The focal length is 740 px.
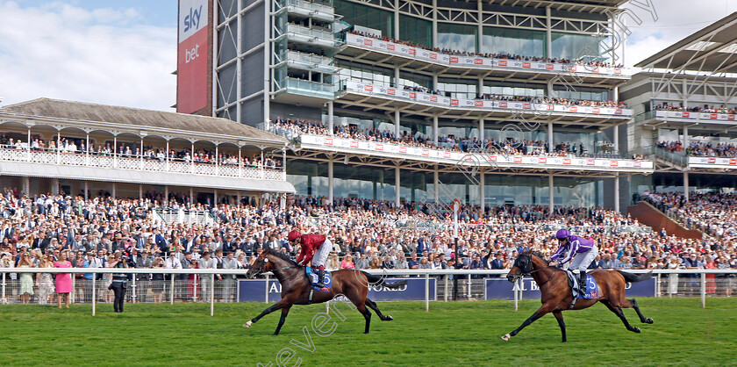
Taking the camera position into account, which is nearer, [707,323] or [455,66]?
[707,323]

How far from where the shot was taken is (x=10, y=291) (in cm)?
1373

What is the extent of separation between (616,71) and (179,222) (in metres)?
30.7

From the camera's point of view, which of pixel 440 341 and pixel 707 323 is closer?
pixel 440 341

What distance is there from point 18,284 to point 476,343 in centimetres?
881

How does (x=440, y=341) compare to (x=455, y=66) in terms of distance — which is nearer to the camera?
(x=440, y=341)

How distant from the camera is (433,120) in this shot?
44.6 metres

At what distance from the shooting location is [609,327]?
12164 millimetres

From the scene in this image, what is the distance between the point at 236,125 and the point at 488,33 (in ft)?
64.4

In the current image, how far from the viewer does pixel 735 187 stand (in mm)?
47375

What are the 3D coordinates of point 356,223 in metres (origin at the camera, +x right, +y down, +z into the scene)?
(-0.48, 1.61, 29.59)

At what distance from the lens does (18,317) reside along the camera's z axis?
42.2ft

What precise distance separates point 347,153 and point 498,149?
35.0 ft

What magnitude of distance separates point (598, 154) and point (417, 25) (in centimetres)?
1362

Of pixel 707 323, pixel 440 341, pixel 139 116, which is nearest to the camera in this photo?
pixel 440 341

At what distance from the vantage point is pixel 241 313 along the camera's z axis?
1442 centimetres

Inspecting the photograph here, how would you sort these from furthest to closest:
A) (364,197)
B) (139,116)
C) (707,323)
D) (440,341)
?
1. (364,197)
2. (139,116)
3. (707,323)
4. (440,341)

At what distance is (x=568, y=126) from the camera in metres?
48.3

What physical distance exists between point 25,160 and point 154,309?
1663 cm

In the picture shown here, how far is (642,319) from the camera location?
11461 millimetres

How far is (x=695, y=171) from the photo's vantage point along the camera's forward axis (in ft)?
149

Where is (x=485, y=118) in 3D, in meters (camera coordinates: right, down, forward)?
(7.23, -3.98, 45.38)

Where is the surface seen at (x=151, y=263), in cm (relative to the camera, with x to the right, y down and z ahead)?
(-497, 184, 1683)
